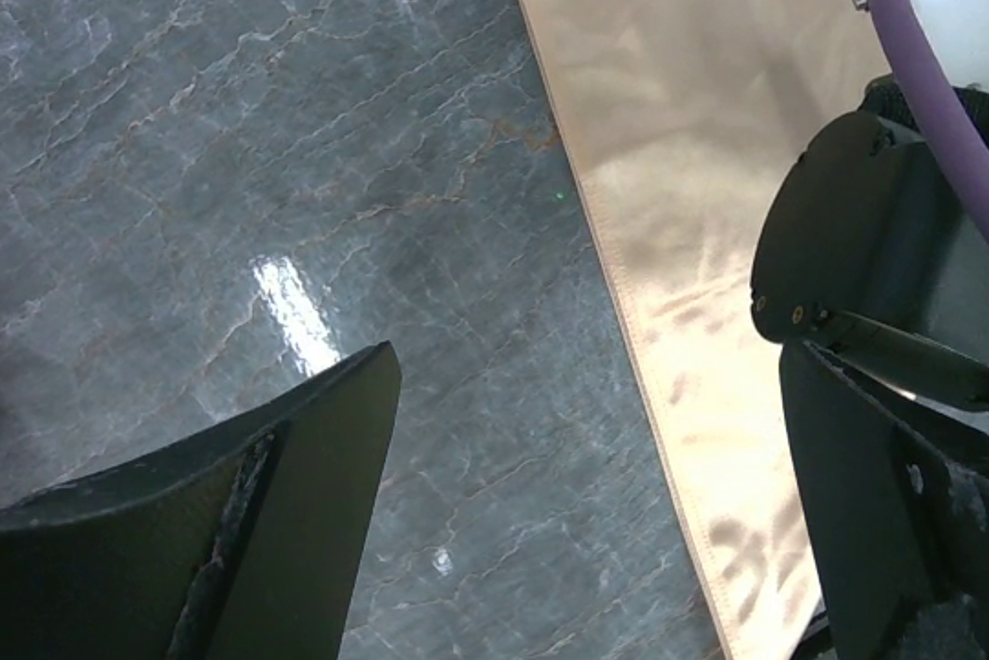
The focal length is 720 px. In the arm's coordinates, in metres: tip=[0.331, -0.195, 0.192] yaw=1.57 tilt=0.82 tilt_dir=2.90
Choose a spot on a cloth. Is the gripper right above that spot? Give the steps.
Cloth: at (701, 39)
Going straight down, the gripper lands at: (493, 276)
Error right in the image ~ 0.097 m
Error up in the image ~ 0.109 m
Image right, in the arm's axes = (cos(yaw), sin(yaw)) = (cos(1.57), sin(1.57)) = (0.001, 1.000)
Image up, in the arm's axes = (-sin(yaw), cos(yaw)) = (-1.000, 0.001)
Move = error right * image right + error up * image up = 0.097 * (0.001, 1.000) + 0.109 * (-1.000, 0.001) = (-0.109, 0.097) m
New position = tip + move = (0.331, -0.195) + (-0.109, 0.097) = (0.222, -0.098) m
Distance to move = sqrt((-0.109)**2 + 0.097**2) = 0.146 m
Lined up (within 0.02 m)? 0.146 >= 0.02, so no
